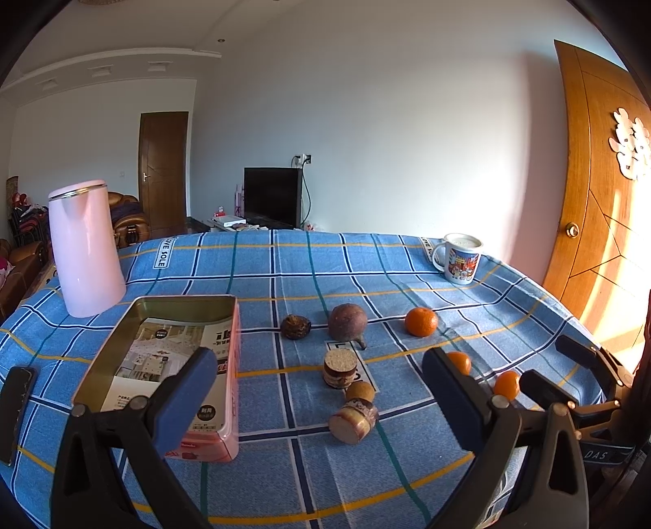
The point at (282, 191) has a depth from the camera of 1.758 metres.
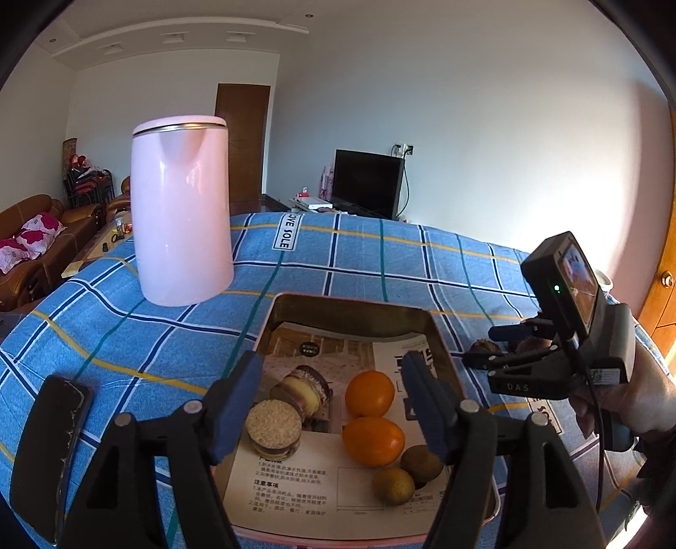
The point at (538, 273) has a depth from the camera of 0.128 metres.
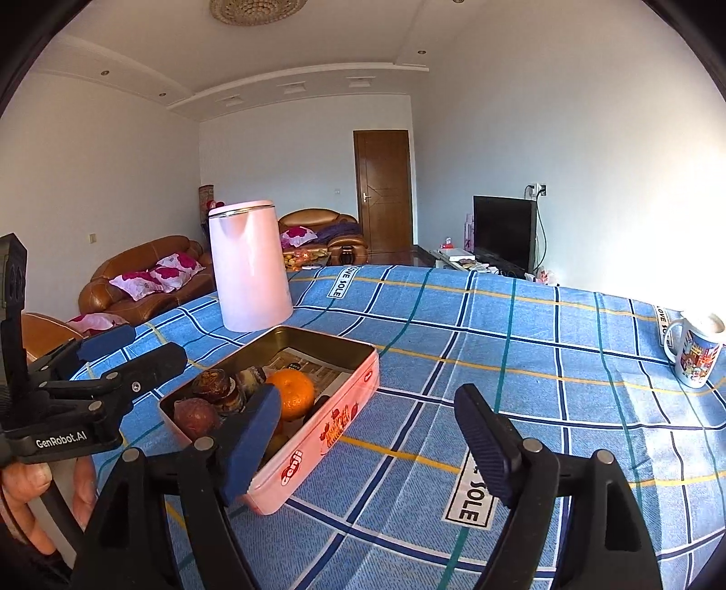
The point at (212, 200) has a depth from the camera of 3.707 metres.
